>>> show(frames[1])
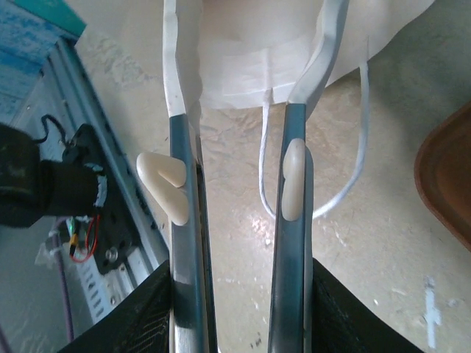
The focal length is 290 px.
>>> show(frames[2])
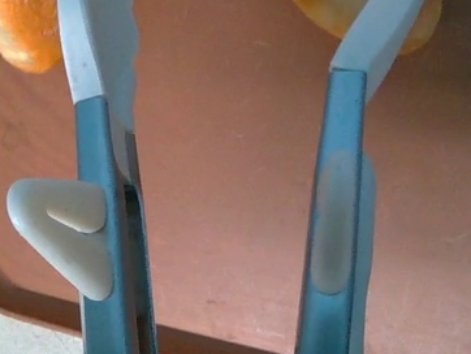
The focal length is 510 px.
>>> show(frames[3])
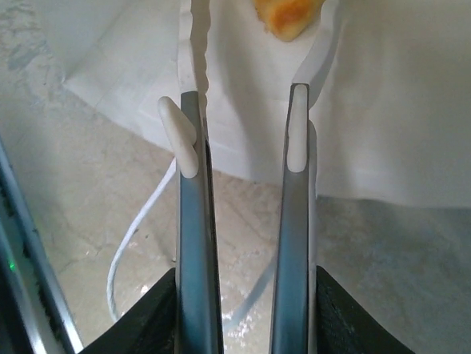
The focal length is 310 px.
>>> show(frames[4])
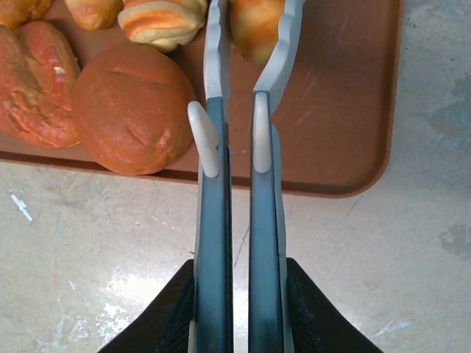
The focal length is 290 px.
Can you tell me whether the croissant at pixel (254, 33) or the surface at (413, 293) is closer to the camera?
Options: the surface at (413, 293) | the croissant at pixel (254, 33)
the croissant at pixel (254, 33)
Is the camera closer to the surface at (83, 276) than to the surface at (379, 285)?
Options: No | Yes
No
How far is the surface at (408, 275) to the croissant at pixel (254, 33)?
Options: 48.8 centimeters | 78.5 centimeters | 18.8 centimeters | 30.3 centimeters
18.8 centimeters
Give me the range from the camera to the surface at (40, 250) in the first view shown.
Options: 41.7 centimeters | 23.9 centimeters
41.7 centimeters
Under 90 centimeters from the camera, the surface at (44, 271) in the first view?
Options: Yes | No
Yes
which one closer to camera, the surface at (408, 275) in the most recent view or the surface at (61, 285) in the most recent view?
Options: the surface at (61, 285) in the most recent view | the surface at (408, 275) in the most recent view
the surface at (408, 275) in the most recent view
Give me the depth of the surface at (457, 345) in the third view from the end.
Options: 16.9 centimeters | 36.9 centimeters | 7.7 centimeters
16.9 centimeters
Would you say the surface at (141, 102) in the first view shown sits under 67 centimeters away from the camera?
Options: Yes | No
Yes
